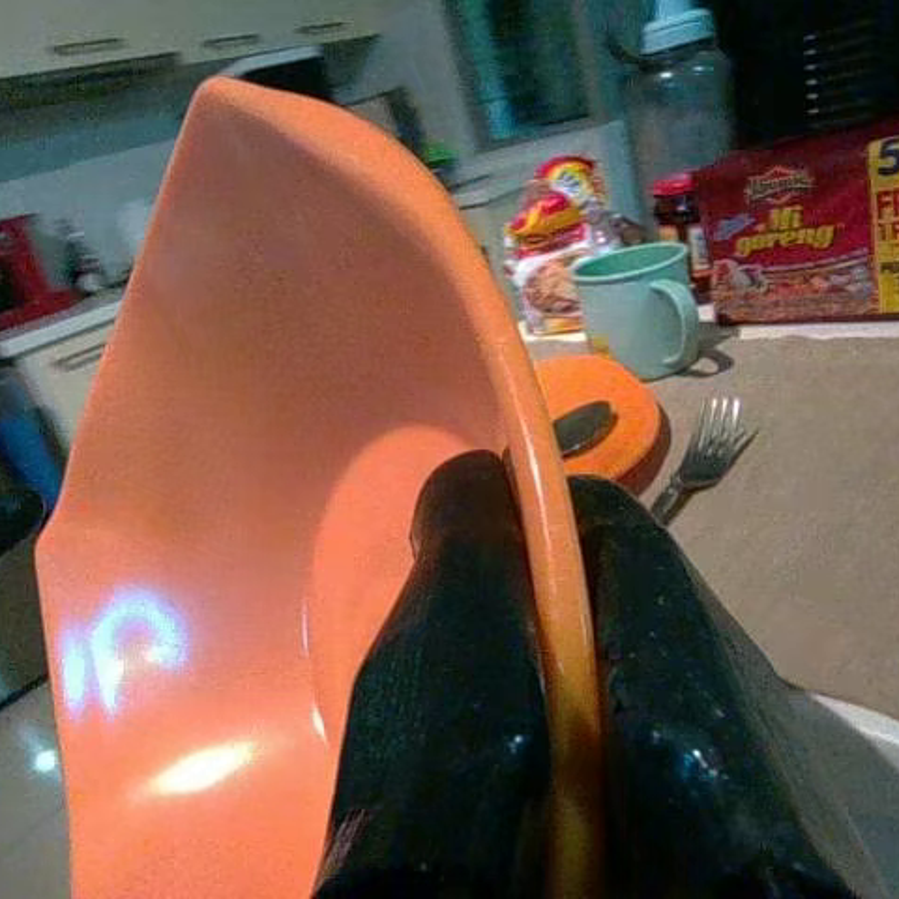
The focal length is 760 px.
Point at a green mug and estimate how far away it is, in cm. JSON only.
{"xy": [637, 300], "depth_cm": 50.5}
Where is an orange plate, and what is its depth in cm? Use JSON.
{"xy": [238, 375], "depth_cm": 18.2}
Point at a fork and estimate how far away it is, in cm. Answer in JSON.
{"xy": [722, 439], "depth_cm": 42.7}
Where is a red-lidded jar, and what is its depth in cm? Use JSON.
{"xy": [675, 210], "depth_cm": 63.8}
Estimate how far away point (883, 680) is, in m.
0.263
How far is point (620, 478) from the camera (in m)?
0.407
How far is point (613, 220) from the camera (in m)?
0.666
